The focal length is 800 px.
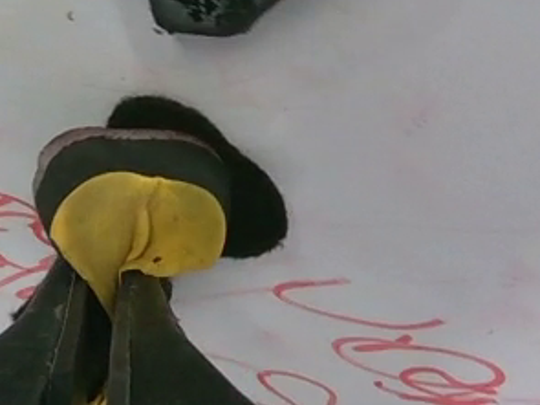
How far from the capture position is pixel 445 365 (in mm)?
172

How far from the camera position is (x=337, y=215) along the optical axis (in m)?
0.146

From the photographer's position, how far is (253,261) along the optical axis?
0.161 metres

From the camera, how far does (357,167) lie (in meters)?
0.135

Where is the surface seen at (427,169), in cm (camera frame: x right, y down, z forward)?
(2.4, -0.5, 13.2)

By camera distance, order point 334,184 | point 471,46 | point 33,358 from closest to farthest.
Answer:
point 33,358
point 471,46
point 334,184

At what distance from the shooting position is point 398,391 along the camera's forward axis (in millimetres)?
184

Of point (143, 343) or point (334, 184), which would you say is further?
point (334, 184)

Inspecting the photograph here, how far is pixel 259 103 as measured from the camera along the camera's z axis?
0.128 metres

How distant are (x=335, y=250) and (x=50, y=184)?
56mm

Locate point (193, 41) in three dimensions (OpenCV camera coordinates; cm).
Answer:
(-1.2, -2.5, 12.0)

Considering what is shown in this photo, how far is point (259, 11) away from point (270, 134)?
0.113ft

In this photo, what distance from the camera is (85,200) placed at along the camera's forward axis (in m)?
0.121

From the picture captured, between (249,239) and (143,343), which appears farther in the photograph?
(249,239)

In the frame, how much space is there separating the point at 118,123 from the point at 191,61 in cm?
2.2

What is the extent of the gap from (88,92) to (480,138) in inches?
2.48

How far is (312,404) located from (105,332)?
9.7 centimetres

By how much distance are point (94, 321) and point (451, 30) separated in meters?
0.063

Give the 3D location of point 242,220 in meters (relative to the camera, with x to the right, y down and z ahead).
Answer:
(-0.006, 0.003, 0.150)

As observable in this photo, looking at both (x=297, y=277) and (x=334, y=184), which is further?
(x=297, y=277)

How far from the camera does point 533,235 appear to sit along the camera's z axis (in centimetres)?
13.7

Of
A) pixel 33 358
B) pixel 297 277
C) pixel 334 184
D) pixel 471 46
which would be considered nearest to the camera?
pixel 33 358

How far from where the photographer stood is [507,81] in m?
0.115
